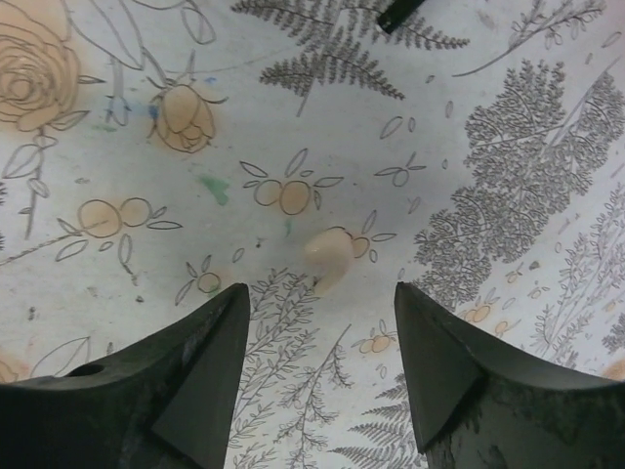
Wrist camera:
> Point (32, 293) is how far from the camera?
5.1 in.
> When you look at this photo, can you tell me which of the two, point (426, 278) or point (133, 143), is positioned farther away from the camera that took it?
Point (426, 278).
> Depth reading at point (161, 162)?
4.9 in.
